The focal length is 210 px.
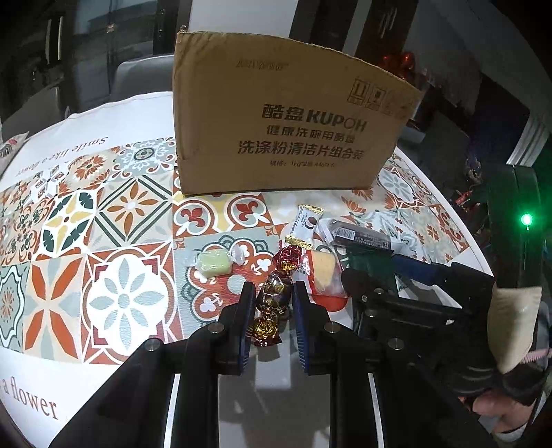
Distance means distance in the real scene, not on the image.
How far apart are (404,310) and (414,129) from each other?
3.140m

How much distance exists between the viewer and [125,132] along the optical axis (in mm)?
263

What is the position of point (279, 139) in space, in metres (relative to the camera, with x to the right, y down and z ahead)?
(0.005, -0.081, 0.168)

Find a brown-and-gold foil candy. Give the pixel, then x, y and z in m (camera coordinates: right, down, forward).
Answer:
[274, 293], at (0.001, 0.031, 0.108)

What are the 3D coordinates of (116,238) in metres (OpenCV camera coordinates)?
(-0.141, 0.004, 0.153)

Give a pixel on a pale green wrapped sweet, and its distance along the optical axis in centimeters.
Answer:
(213, 263), 14.9 centimeters

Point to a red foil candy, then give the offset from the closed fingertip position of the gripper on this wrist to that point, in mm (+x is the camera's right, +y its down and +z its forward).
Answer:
(287, 259), offset (9, -19, -1)

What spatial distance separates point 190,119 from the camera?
0.427 feet

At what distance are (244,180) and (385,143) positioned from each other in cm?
16.0

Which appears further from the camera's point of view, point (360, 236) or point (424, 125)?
point (424, 125)

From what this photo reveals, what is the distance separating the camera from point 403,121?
0.172 m

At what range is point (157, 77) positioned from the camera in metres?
0.398

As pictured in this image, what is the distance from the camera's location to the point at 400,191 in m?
0.287

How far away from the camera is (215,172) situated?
0.179m

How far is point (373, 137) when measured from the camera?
0.185 metres

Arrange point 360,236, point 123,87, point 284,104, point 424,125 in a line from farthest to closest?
point 424,125, point 123,87, point 360,236, point 284,104

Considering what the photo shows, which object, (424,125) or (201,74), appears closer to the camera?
(201,74)

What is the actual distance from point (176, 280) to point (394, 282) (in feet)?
0.605

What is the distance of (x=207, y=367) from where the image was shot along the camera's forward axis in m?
0.055

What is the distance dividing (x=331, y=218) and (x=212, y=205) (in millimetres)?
120
